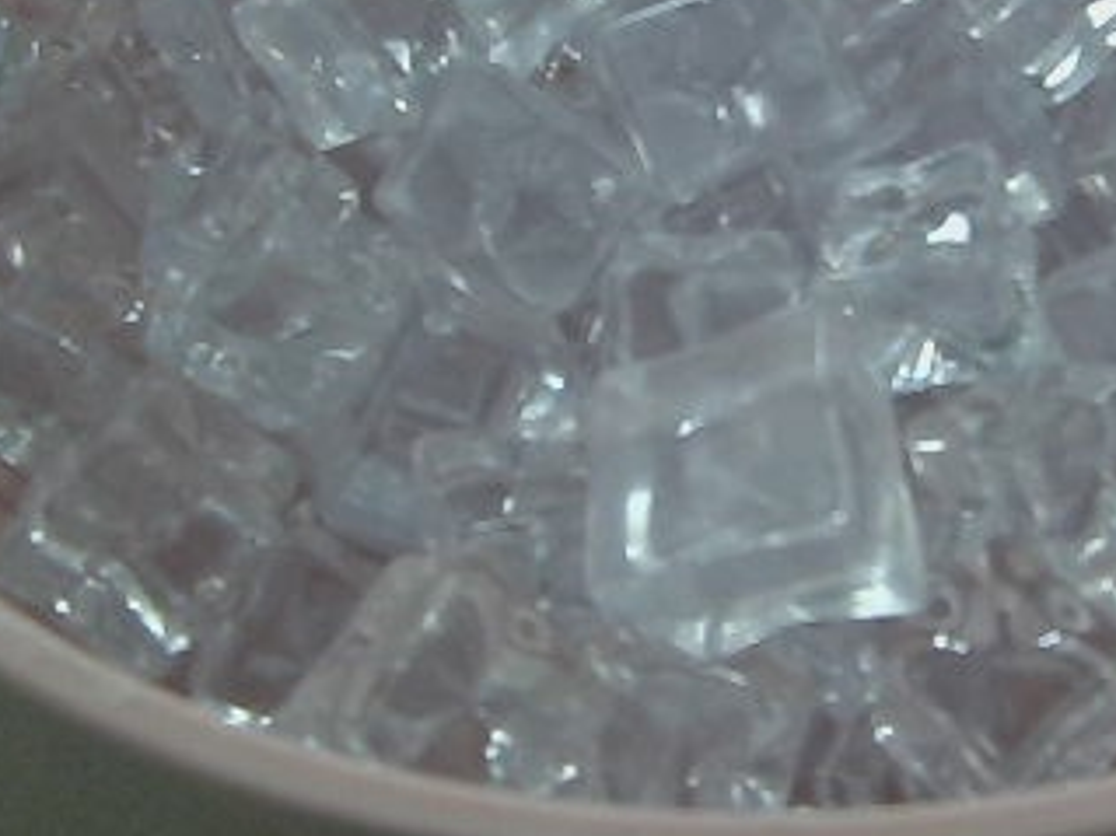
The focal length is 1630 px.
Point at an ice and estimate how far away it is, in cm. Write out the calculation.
Pixel: (746, 491)
Endpoints: (588, 523), (897, 449)
Span in pixels = √((897 - 588)² + (523 - 449)²) = 318 px
Physical span ≈ 2.9 cm
Depth = focal length × physical span / span in pixels = 1630 × 2.9 / 318 = 14.9 cm
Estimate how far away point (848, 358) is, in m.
0.156
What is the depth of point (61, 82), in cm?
18.5
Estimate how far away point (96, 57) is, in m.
0.189
